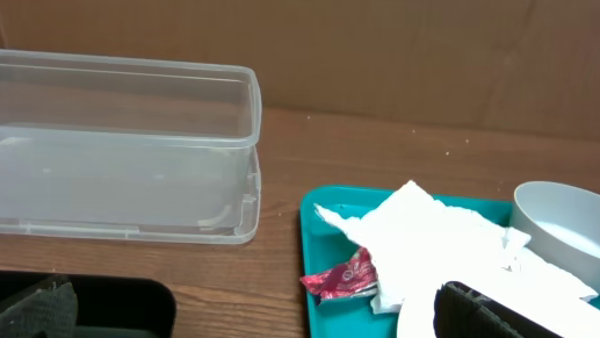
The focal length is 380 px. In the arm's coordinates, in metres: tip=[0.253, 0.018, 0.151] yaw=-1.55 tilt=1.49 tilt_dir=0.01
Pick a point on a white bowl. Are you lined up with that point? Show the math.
White bowl: pixel (575, 221)
Where the gripper would land, going straight down: below the picture
Gap right in the picture ~ 0.338 m
Gap up in the picture ~ 0.231 m
Picture right, in the arm's axes = (cos(yaw), sin(yaw)) = (cos(-1.55), sin(-1.55)) = (0.021, -1.000)
Picture up, in the arm's axes = (-sin(yaw), cos(yaw)) = (1.000, 0.021)
Move = gap right * picture right + gap up * picture up = 0.338 * (0.021, -1.000) + 0.231 * (1.000, 0.021) = (0.238, -0.333) m
New position = tip + move = (0.253, 0.018) + (0.238, -0.333) = (0.491, -0.315) m
Length of the move = sqrt(0.238**2 + (-0.333)**2) = 0.409 m
Lined up (within 0.02 m)? 0.409 >= 0.02, so no
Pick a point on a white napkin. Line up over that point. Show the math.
White napkin: pixel (427, 241)
Where the gripper would land, going straight down: below the picture
Gap right in the picture ~ 0.165 m
Gap up in the picture ~ 0.187 m
Picture right, in the arm's axes = (cos(yaw), sin(yaw)) = (cos(-1.55), sin(-1.55)) = (0.021, -1.000)
Picture up, in the arm's axes = (-sin(yaw), cos(yaw)) = (1.000, 0.021)
Move = gap right * picture right + gap up * picture up = 0.165 * (0.021, -1.000) + 0.187 * (1.000, 0.021) = (0.190, -0.161) m
New position = tip + move = (0.253, 0.018) + (0.190, -0.161) = (0.443, -0.143) m
Length of the move = sqrt(0.190**2 + (-0.161)**2) = 0.249 m
Lined up before the move (within 0.02 m)? 0.249 >= 0.02, so no
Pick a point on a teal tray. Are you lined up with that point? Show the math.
Teal tray: pixel (353, 335)
Where the gripper would land, going straight down: below the picture
Gap right in the picture ~ 0.084 m
Gap up in the picture ~ 0.103 m
Picture right, in the arm's axes = (cos(yaw), sin(yaw)) = (cos(-1.55), sin(-1.55)) = (0.021, -1.000)
Picture up, in the arm's axes = (-sin(yaw), cos(yaw)) = (1.000, 0.021)
Move = gap right * picture right + gap up * picture up = 0.084 * (0.021, -1.000) + 0.103 * (1.000, 0.021) = (0.105, -0.082) m
New position = tip + move = (0.253, 0.018) + (0.105, -0.082) = (0.358, -0.064) m
Length of the move = sqrt(0.105**2 + (-0.082)**2) = 0.133 m
Lined up (within 0.02 m)? 0.133 >= 0.02, so no
